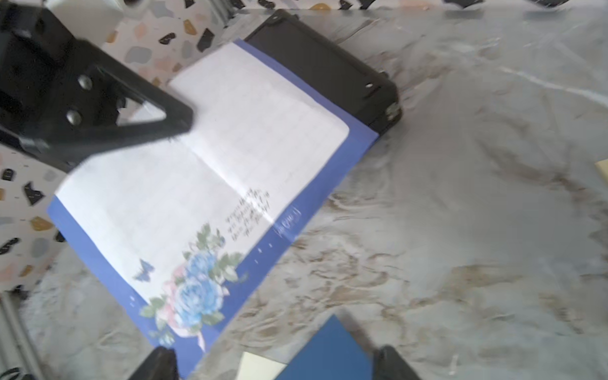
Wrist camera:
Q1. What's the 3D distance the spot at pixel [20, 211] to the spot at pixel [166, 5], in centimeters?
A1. about 48.6 centimeters

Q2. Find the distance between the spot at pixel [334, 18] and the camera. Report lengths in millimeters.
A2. about 602 millimeters

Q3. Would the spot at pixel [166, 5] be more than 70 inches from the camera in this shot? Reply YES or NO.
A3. NO

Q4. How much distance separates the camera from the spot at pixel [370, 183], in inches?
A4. about 16.5 inches

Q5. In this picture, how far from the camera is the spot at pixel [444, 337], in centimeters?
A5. about 32.3 centimeters

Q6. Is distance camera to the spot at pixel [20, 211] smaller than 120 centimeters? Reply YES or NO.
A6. YES

